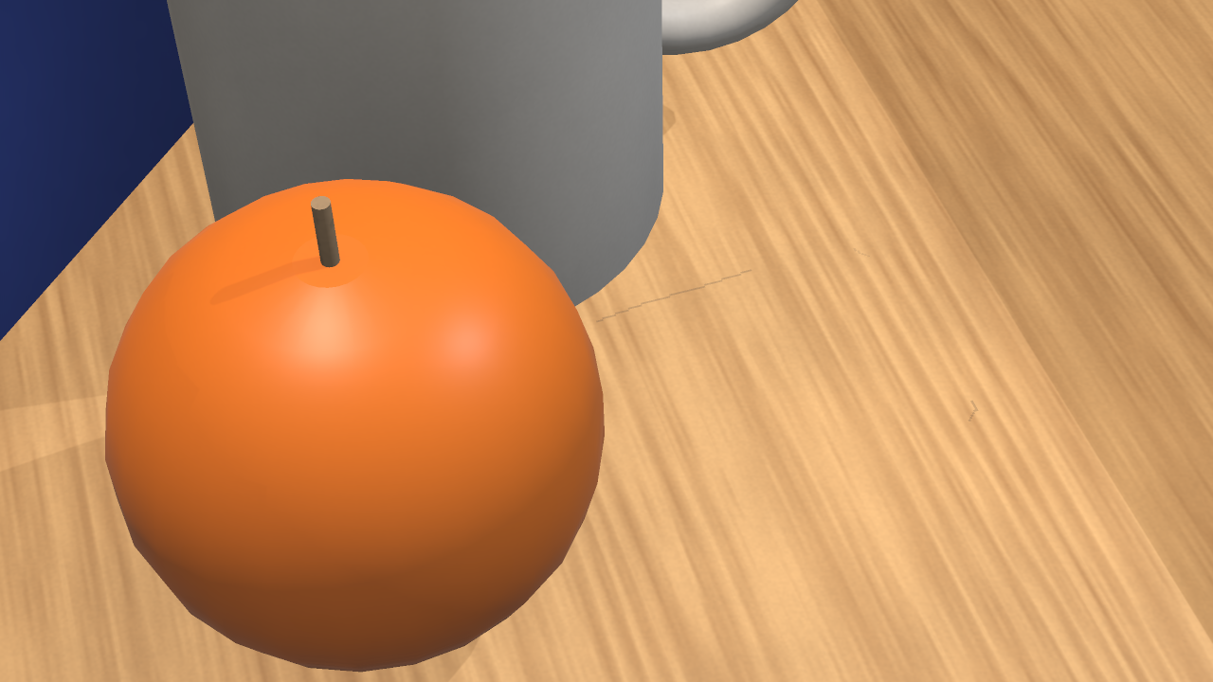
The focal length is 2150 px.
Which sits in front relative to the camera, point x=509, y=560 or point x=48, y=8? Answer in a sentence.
Comparing point x=509, y=560 with point x=48, y=8, the nearer to the camera is point x=509, y=560.
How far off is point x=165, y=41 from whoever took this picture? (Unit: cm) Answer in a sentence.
The camera sees point x=165, y=41 at a depth of 37.7cm.
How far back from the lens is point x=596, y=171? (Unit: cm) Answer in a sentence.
The depth at point x=596, y=171 is 34.2cm.
